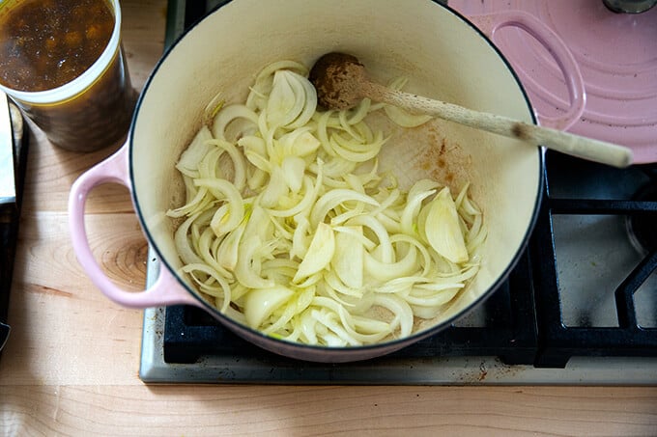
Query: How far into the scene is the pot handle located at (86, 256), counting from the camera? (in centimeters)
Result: about 65.9 cm
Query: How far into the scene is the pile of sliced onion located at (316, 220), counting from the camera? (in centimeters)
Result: about 79.5 cm
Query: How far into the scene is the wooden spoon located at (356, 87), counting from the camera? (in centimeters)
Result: about 80.8 cm
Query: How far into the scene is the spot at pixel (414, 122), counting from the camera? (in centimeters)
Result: about 84.2 cm
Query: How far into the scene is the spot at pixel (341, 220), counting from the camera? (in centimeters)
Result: about 78.6 cm
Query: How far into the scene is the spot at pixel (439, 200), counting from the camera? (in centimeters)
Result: about 79.6 cm
